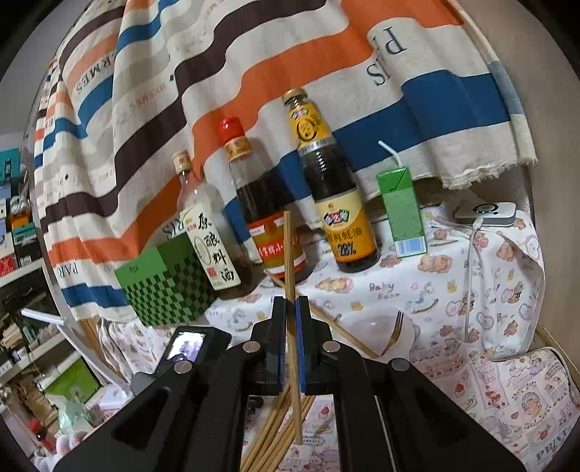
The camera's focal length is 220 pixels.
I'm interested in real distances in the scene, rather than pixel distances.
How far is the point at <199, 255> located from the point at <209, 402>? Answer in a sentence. I'd say 12.6 inches.
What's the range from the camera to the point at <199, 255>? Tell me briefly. Somewhere near 13.4 inches.
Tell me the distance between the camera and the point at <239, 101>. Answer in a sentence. The camera is 11.8 inches from the point at <239, 101>.
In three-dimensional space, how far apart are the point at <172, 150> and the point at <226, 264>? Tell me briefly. Somewhere around 10.1 inches.
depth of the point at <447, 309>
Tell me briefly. Close to 9.3 inches.
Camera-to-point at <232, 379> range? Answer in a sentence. I'd say 2.3 inches.
